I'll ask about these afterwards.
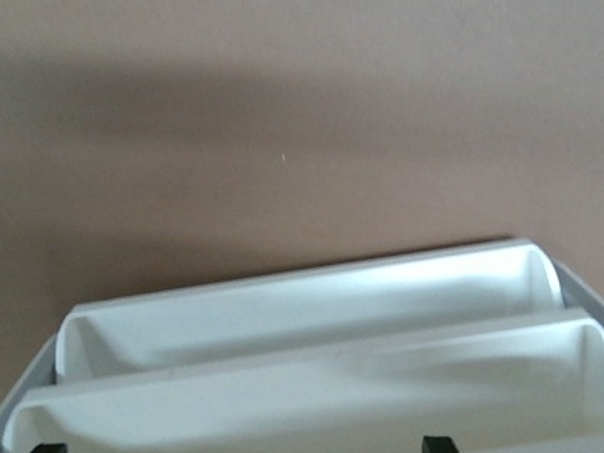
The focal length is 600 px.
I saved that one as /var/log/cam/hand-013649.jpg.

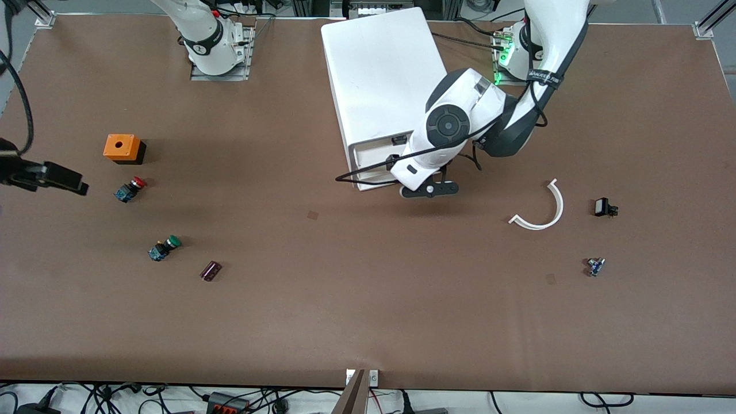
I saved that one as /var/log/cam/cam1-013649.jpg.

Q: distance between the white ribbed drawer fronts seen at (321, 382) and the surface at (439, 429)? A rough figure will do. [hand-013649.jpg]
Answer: 5 cm
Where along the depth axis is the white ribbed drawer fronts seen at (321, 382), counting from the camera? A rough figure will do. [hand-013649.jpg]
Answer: 25 cm
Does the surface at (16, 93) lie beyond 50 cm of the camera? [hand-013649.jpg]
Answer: No
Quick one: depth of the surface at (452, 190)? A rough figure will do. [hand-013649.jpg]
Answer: 32 cm
